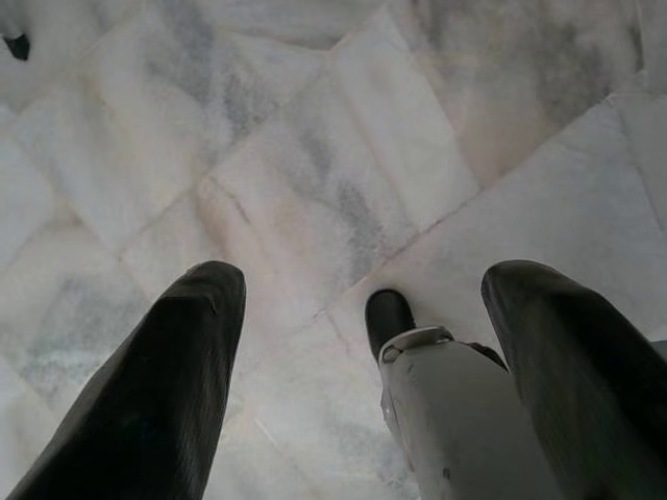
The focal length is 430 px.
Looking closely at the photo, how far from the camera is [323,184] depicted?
2.126 feet

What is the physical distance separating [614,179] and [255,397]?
63.4 cm

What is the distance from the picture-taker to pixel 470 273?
0.640 meters

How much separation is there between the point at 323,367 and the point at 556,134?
49.4 centimetres

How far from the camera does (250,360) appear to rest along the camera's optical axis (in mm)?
663

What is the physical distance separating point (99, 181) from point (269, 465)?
520 millimetres

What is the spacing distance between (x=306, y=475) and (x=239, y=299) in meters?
0.669

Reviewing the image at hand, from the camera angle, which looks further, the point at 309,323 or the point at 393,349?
the point at 309,323

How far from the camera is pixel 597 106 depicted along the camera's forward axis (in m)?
0.627

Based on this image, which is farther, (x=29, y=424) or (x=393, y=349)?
(x=29, y=424)

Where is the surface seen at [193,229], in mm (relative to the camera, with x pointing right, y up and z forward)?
(-226, 30, 661)

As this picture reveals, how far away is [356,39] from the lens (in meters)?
0.640

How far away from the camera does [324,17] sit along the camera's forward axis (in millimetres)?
641

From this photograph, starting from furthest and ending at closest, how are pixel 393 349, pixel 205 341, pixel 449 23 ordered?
pixel 449 23 → pixel 393 349 → pixel 205 341

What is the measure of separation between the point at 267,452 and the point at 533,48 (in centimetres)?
73.8

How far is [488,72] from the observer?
63.3 centimetres

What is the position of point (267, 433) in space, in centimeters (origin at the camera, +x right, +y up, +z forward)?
(-11.2, -29.0, 66.6)

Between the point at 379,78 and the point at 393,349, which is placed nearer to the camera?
the point at 393,349

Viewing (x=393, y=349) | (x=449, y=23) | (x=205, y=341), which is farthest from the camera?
(x=449, y=23)

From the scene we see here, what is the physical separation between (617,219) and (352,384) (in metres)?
0.468

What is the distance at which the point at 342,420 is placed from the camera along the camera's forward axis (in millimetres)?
658

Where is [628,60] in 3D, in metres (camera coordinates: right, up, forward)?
(0.426, 0.277, 0.624)

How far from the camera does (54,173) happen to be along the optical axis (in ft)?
2.194
